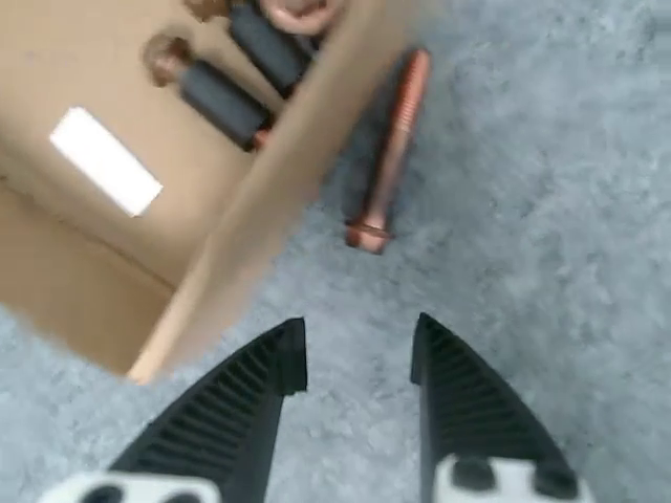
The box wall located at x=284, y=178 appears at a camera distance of 13.6 cm.
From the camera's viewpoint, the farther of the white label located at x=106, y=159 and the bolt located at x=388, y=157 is the white label.
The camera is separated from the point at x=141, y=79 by 19.2 cm.
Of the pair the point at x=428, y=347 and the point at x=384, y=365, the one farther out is the point at x=384, y=365.
